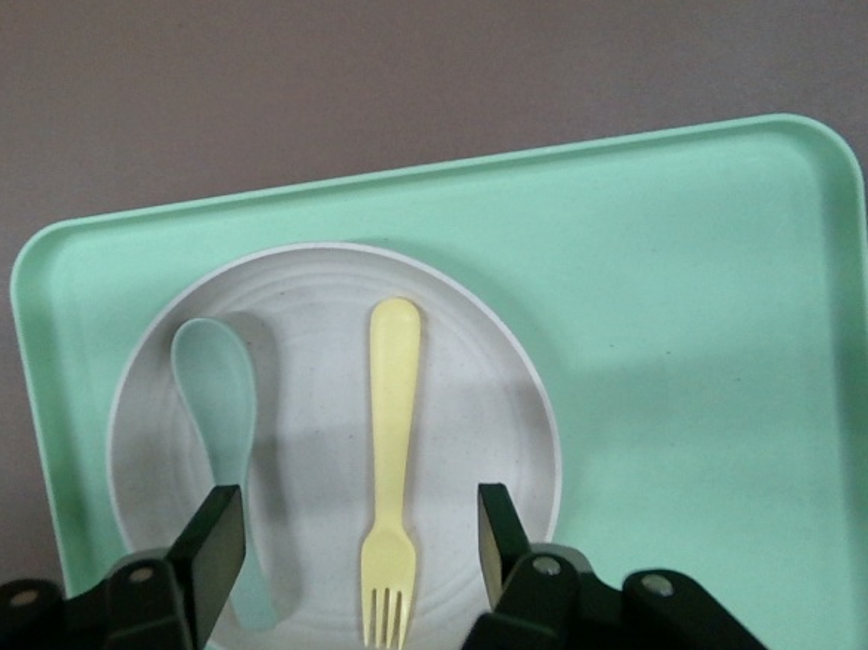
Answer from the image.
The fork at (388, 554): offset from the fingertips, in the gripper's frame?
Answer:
0.008 m to the right, 0.070 m down and 0.092 m forward
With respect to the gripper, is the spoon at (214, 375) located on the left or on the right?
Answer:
left
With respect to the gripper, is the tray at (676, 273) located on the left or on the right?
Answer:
right
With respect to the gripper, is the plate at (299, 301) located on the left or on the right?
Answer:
left
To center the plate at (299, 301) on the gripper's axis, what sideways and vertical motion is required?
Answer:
0.033 m to the left and 0.046 m up
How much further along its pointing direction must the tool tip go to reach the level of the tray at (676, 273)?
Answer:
0.095 m
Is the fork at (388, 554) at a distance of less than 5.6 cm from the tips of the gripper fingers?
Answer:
no
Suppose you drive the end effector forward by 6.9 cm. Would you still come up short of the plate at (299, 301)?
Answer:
yes
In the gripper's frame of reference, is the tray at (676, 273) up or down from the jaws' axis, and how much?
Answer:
0.060 m up
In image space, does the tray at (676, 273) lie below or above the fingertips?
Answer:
above
